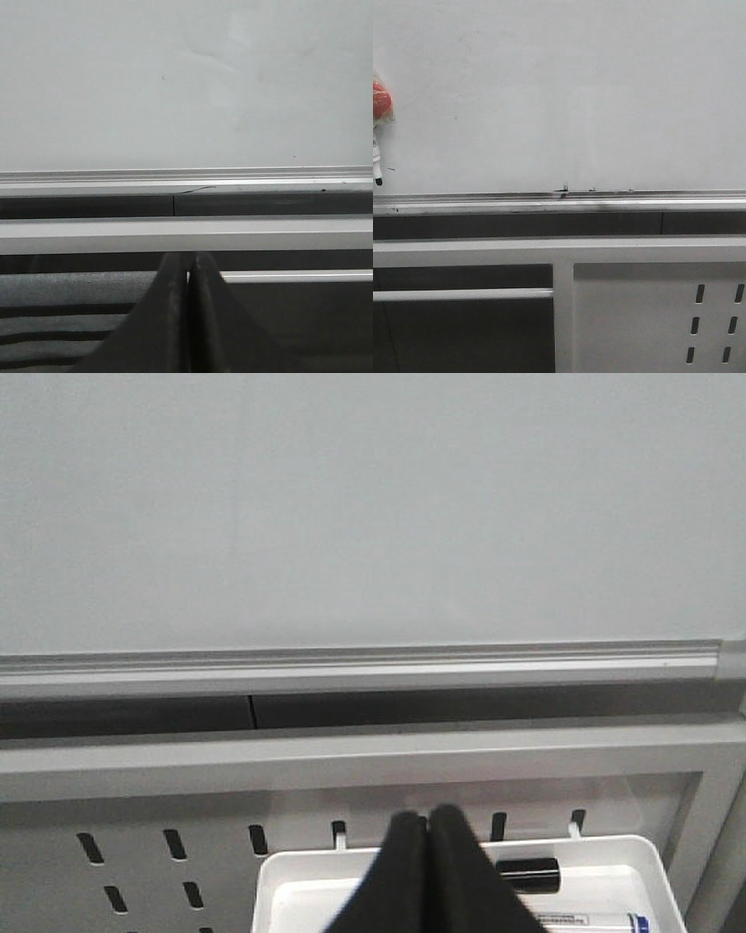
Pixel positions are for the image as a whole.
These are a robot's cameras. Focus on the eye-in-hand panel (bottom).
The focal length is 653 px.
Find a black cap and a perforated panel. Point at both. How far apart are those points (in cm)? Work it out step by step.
Black cap: at (531, 874), depth ≈ 33.2 cm
Perforated panel: at (148, 896), depth ≈ 34.6 cm
Offset in the image plane ≈ 19.9 cm
Depth offset = 34.6 - 33.2 = 1.4 cm
Distance = sqrt(offset in the image plane^2 + depth offset^2) = sqrt(19.9^2 + 1.4^2) = 19.9 cm
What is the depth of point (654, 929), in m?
0.316
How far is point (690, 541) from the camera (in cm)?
23.4
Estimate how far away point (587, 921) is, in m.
0.310
